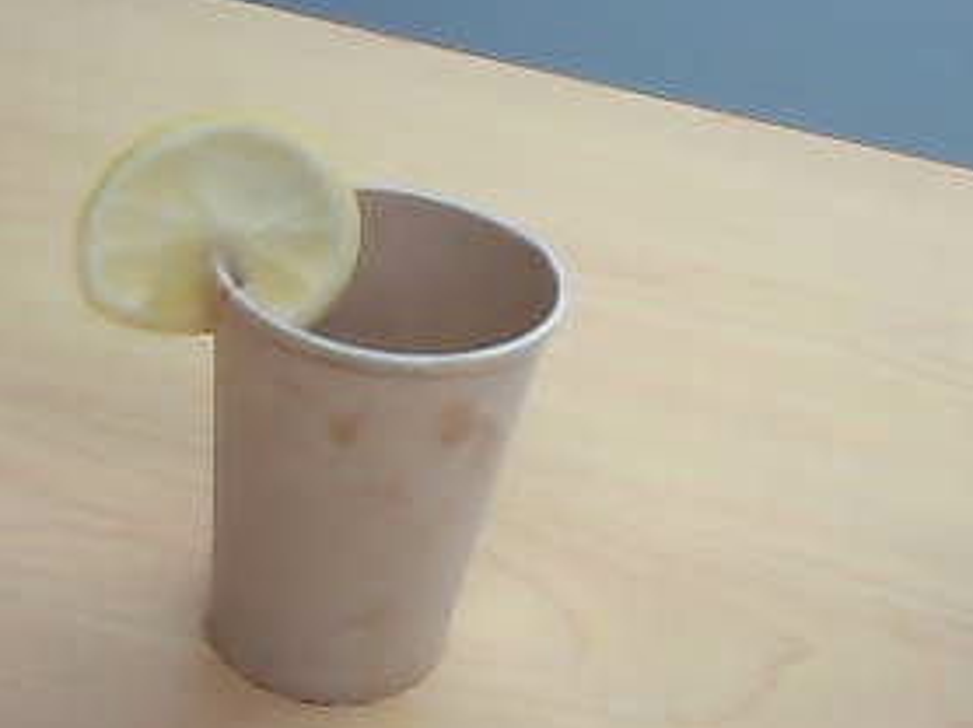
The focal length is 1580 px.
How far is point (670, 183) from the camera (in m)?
0.641
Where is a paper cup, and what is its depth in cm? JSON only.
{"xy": [362, 428], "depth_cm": 29.9}
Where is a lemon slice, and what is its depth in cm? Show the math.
Pixel: (208, 190)
Endpoints: (82, 225), (358, 225)
Size in the image = 358 − 82 = 276 px
True size ≈ 5.4 cm
Depth = focal length × true size / size in the image = 1580 × 5.4 / 276 = 30.9 cm
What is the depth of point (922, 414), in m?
0.511
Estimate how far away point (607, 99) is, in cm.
71.0
